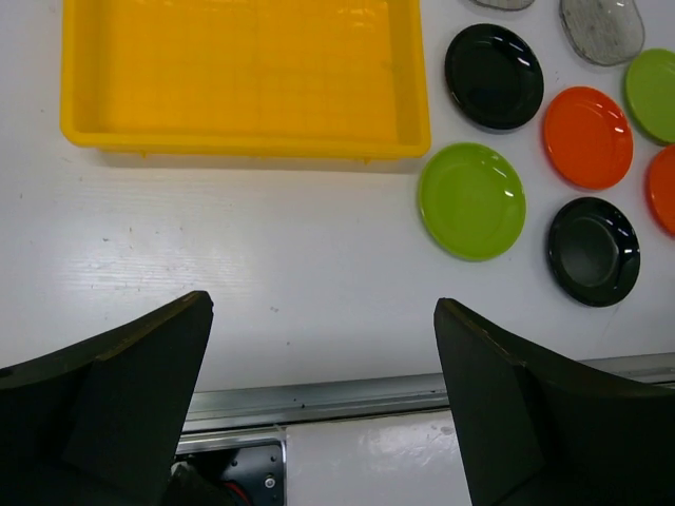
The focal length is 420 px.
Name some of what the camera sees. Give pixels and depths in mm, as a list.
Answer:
- bin (243, 142): 412 mm

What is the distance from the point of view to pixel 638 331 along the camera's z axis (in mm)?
577

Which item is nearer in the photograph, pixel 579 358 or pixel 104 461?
pixel 104 461

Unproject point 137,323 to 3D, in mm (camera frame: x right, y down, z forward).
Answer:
(-54, 18, 111)

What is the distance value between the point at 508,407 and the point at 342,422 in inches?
15.86

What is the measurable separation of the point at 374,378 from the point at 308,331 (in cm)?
9.5

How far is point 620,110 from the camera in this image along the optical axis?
0.599 metres

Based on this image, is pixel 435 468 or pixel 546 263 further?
pixel 546 263

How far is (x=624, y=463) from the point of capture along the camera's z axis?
55mm

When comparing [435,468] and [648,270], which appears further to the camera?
[648,270]

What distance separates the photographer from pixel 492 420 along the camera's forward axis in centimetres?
9.4

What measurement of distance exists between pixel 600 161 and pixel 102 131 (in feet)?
2.125

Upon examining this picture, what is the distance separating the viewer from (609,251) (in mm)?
575

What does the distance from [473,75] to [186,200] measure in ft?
1.334

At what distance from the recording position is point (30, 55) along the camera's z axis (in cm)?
42.8

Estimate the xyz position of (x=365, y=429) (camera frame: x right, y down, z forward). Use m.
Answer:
(0.031, 0.193, 0.461)

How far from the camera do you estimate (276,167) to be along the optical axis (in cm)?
47.8

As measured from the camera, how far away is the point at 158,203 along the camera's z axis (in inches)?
17.40
